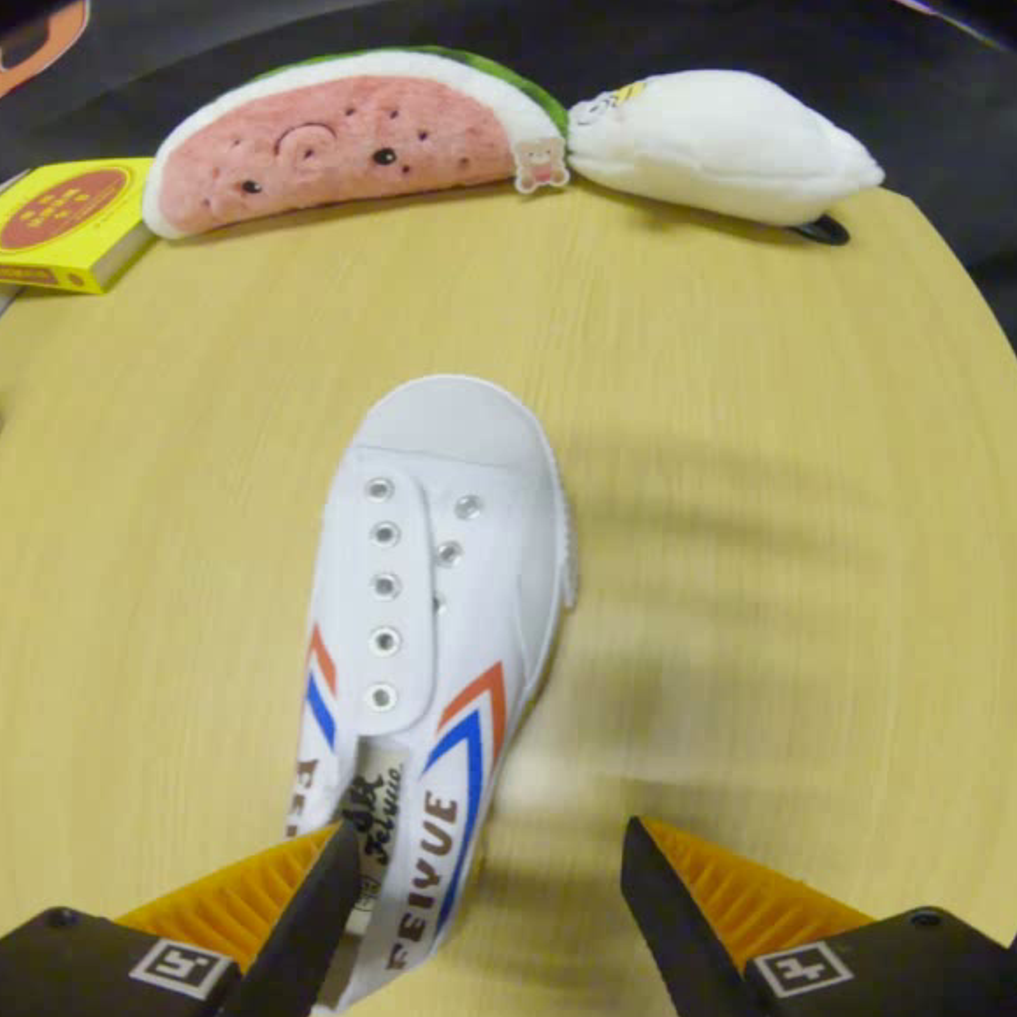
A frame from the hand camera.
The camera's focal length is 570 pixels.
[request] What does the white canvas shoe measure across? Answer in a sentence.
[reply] It measures about 67 millimeters.
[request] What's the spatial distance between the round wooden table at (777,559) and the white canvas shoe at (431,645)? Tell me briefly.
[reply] Around 141 millimeters.
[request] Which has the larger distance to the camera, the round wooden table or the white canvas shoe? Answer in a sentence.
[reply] The round wooden table is more distant.
